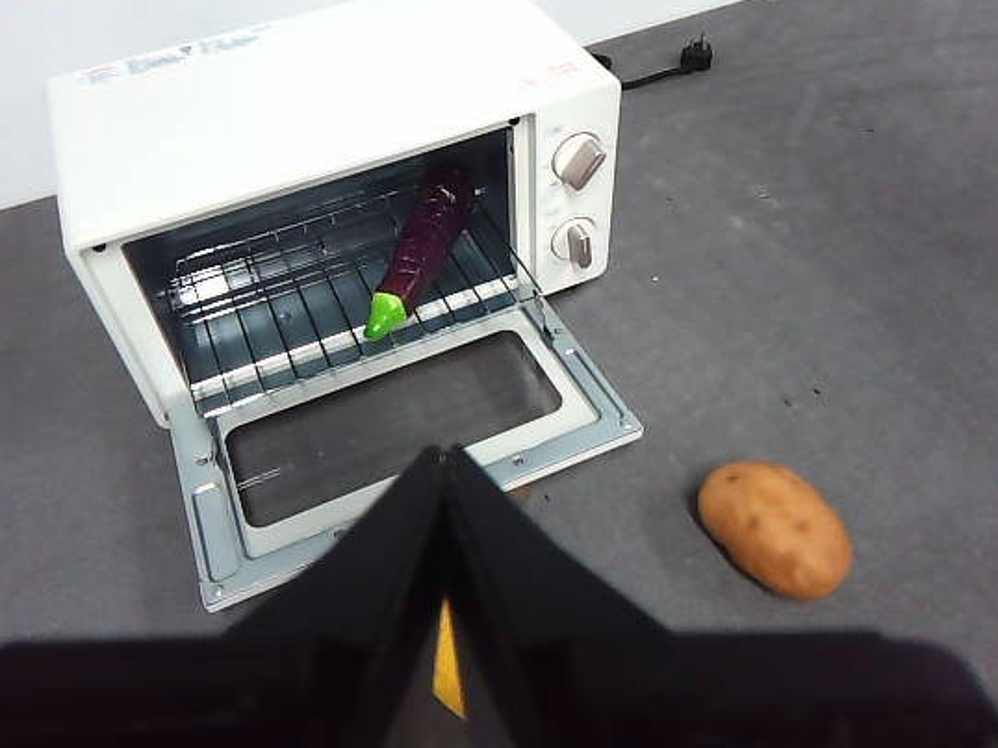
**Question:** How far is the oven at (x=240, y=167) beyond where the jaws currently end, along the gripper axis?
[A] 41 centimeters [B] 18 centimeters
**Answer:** [A]

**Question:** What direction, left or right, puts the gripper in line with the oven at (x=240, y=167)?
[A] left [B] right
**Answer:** [A]

